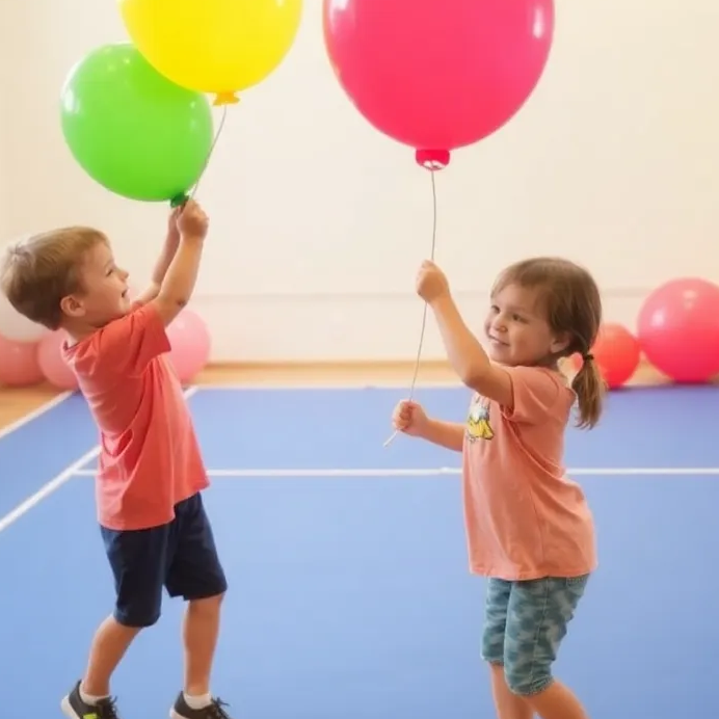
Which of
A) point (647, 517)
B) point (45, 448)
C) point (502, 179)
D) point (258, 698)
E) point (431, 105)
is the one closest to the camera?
point (431, 105)

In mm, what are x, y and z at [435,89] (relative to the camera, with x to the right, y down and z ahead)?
(138, -487, 2220)

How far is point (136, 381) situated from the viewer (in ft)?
7.92

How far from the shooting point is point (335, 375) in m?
6.29

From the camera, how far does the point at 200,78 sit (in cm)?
242

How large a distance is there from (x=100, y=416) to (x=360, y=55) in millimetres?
864

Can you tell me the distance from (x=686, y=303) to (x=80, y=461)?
2.76 m

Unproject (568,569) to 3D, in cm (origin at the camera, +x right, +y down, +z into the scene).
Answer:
(35, 35, 208)

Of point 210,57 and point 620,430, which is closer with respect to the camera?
point 210,57

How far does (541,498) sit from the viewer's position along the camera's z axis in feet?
6.88

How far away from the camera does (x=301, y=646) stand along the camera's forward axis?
9.81 ft

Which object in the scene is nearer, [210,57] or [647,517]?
[210,57]

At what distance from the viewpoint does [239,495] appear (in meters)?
4.25

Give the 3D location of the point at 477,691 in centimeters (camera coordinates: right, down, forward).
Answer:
(26, 73, 272)

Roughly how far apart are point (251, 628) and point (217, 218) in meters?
3.75

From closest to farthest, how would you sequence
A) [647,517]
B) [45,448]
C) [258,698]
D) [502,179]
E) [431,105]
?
[431,105] → [258,698] → [647,517] → [45,448] → [502,179]

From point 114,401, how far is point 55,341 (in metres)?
3.56

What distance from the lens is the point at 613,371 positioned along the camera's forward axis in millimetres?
5550

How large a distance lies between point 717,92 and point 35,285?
15.4ft

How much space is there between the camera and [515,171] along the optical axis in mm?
6330

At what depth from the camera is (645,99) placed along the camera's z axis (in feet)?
20.4

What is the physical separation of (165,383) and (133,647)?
87 centimetres

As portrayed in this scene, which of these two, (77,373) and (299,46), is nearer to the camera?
(77,373)
